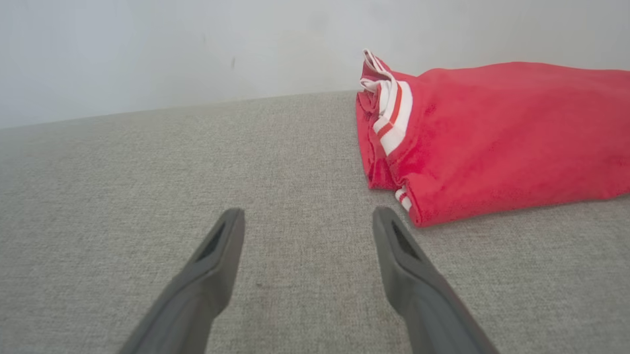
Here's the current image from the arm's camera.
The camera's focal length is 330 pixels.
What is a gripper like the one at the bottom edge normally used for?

Grasping and holding objects

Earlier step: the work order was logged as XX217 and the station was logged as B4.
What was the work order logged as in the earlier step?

The work order was logged as XX217.

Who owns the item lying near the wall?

Can't tell from the photo

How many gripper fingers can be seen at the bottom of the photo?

Two gripper fingers can be seen.

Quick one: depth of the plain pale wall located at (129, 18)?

About 43 centimetres

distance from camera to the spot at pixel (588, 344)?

About 10 centimetres

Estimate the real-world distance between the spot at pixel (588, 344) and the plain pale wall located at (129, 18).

About 54 centimetres

